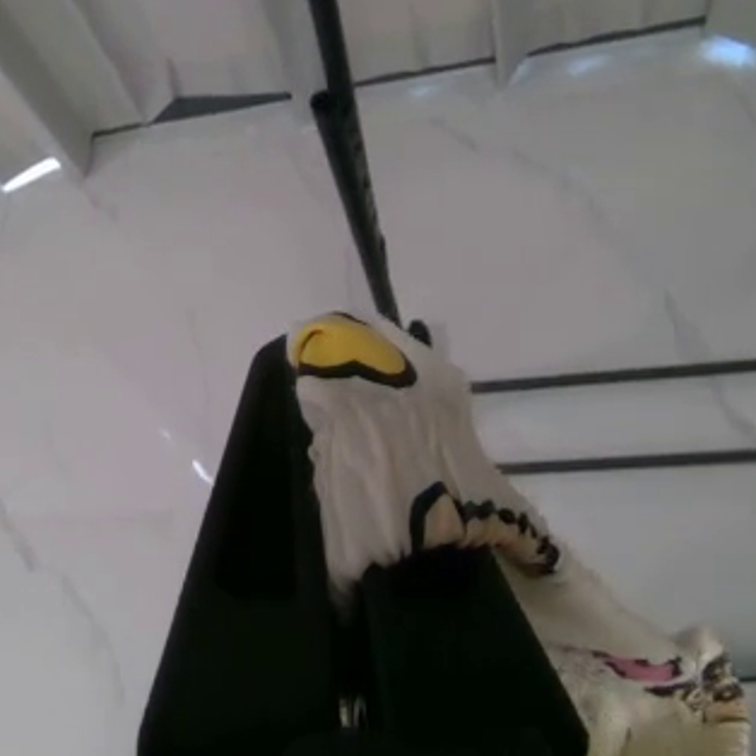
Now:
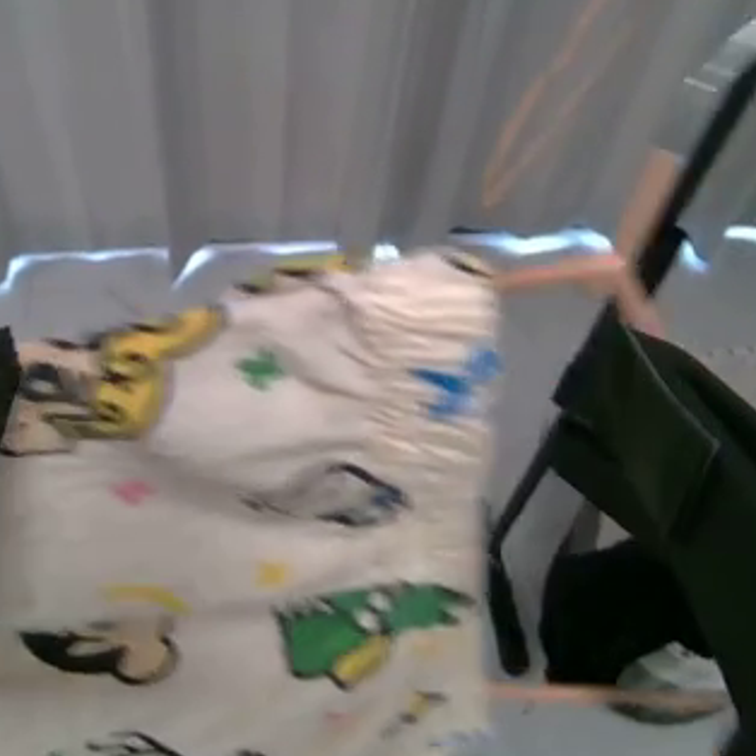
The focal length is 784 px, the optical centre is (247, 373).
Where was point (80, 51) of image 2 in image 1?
out of view
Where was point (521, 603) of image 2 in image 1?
out of view
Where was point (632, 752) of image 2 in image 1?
out of view
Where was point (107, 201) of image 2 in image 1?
[432, 14]
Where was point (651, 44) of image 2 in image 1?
out of view
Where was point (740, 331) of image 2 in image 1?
out of view
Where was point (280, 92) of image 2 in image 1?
out of view
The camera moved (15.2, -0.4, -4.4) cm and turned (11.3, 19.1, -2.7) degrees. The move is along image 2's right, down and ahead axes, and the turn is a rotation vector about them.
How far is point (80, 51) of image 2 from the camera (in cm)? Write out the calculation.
Match in image 1: out of view, so can't triangulate
Depth ≈ 137.8 cm
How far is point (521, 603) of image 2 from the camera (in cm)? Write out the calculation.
Match in image 1: out of view, so can't triangulate
Depth ≈ 129.6 cm
